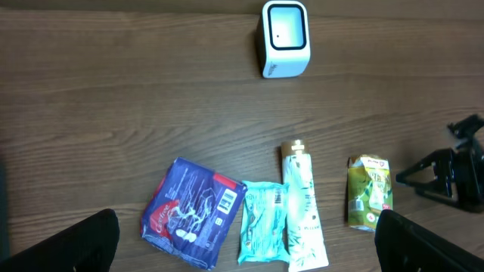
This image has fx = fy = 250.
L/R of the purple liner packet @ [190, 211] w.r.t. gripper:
left
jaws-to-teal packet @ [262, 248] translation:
right by 3.1 cm, down by 24.9 cm and forward by 19.2 cm
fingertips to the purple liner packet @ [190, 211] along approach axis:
19.1 cm
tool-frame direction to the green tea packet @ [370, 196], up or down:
down
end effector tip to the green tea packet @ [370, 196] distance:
39.7 cm
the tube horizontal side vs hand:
right
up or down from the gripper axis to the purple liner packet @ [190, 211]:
down
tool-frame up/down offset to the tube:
down by 23.4 cm
